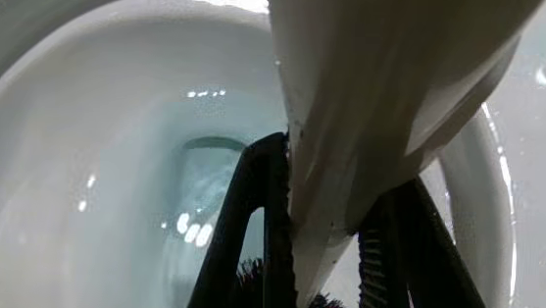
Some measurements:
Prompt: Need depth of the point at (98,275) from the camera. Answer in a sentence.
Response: From where the picture was taken, the point at (98,275) is about 40.4 centimetres away.

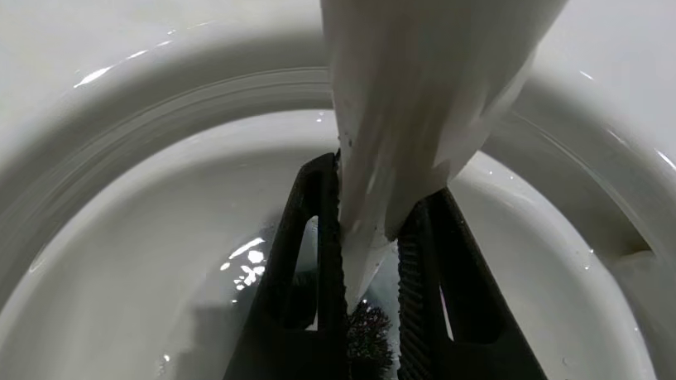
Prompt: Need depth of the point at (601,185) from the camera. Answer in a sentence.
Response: From where the picture was taken, the point at (601,185) is about 20.9 centimetres away.

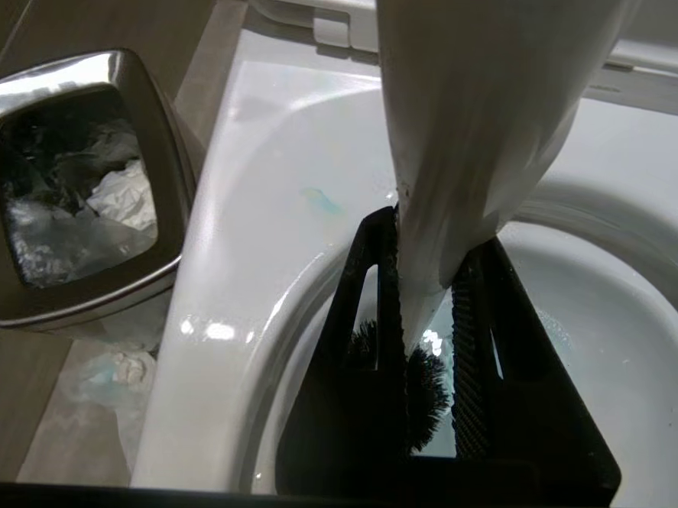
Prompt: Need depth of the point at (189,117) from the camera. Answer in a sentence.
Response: From where the picture was taken, the point at (189,117) is about 73.2 centimetres away.

